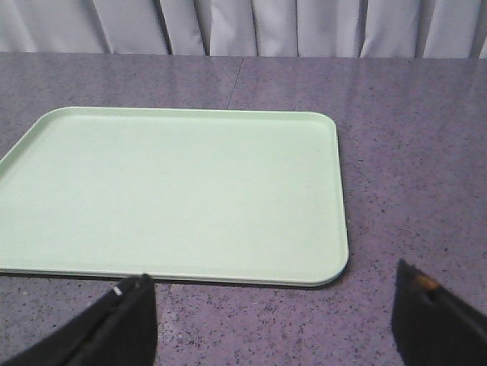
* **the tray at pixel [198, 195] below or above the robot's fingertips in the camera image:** above
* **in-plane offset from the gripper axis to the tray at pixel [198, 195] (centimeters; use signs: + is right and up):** -7.2, -8.2
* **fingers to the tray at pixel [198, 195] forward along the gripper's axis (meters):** 0.294
